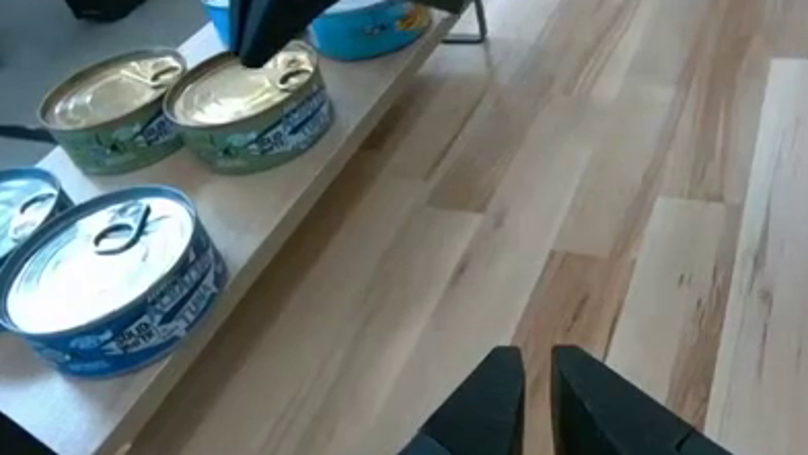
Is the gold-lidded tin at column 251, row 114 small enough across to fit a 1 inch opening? no
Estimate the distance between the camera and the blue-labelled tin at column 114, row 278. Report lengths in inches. 10.5 inches
